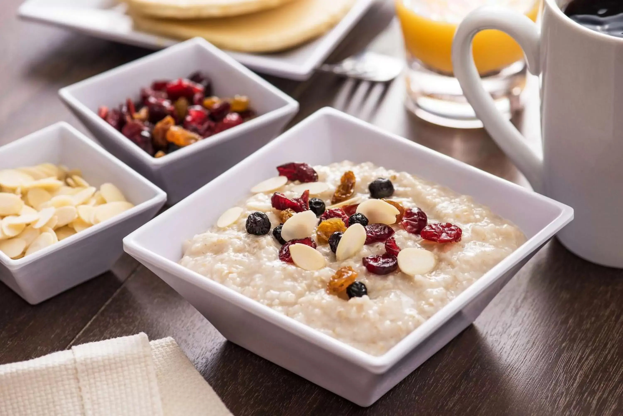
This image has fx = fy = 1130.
The dried cranberry near <442, 233> is bigger or the white ceramic bowl rim near <323, 338> is bigger?
The white ceramic bowl rim
From this vantage point, how far off is the sliced almond near <378, 211>?
462 mm
How far does the sliced almond near <378, 211> extend at its longest?
16 mm
For my lab report, what is the width of the sliced almond near <378, 211>?
10 mm
What depth does the camera see the white ceramic bowl rim near <323, 338> at?
404 mm
